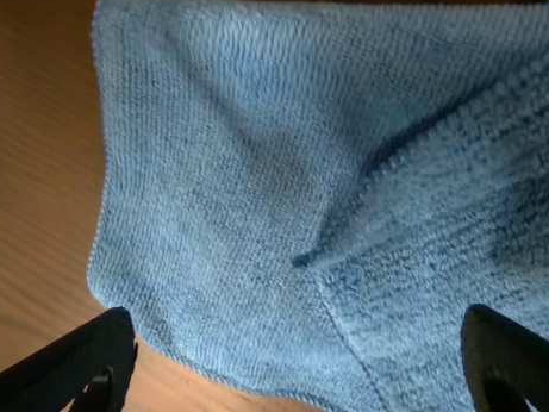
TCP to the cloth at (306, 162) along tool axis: 0.053 meters.
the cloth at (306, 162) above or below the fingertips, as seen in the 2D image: Above.
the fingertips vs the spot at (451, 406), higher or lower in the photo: Higher.
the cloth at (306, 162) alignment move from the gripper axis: 0.005 meters to the right, 0.027 meters up.
